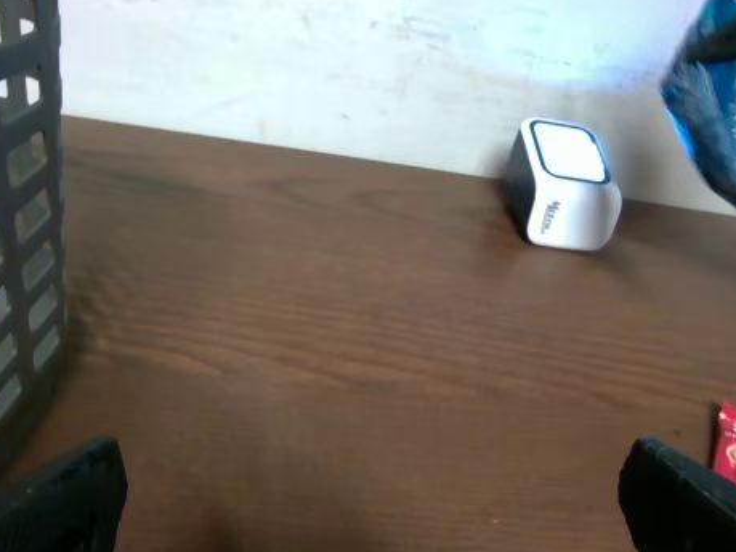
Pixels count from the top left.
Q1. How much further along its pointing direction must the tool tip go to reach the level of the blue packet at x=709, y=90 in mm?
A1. 292 mm

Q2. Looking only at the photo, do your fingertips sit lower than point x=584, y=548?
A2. no

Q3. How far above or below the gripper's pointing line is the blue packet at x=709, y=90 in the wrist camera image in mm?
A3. up by 36 mm

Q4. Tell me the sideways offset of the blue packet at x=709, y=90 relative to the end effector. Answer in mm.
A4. right by 225 mm

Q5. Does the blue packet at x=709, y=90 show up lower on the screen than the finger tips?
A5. no

